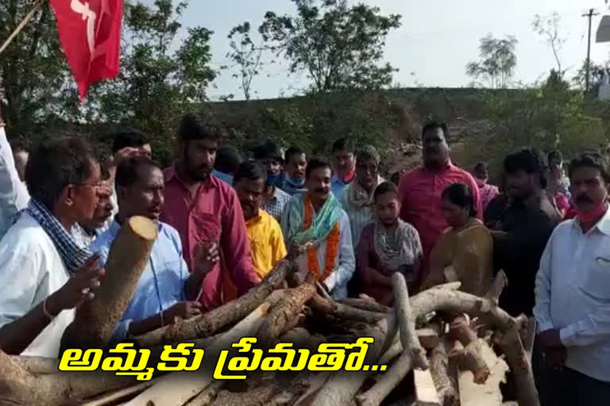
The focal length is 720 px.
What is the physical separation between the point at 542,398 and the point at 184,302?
2380mm

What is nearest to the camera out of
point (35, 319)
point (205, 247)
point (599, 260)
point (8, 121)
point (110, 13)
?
point (35, 319)

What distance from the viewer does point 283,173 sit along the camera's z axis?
7105mm

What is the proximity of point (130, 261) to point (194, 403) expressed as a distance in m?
0.52

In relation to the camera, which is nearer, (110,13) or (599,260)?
(599,260)

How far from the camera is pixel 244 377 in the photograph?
249cm

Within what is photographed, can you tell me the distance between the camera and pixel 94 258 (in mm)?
2049

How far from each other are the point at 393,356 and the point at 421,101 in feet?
74.0

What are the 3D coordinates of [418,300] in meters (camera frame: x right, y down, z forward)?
(0.48, 0.41, 3.05)

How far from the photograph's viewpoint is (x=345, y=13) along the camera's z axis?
751 inches

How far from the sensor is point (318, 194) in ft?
17.0

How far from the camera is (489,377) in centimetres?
321

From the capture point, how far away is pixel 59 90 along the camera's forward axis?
12977mm

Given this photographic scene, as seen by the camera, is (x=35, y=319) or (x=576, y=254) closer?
(x=35, y=319)

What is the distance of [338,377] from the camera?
2.45m

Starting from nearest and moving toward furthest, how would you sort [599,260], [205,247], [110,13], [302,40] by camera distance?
[205,247], [599,260], [110,13], [302,40]

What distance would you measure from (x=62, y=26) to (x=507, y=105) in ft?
65.1

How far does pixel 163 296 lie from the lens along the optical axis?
119 inches

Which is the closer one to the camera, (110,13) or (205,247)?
(205,247)

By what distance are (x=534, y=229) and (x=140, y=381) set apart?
2702 millimetres

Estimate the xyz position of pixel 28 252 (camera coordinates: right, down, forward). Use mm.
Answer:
(-860, 154, 2248)

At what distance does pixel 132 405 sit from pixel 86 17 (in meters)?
3.64

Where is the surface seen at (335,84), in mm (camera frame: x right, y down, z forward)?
(813, -3159, 19250)
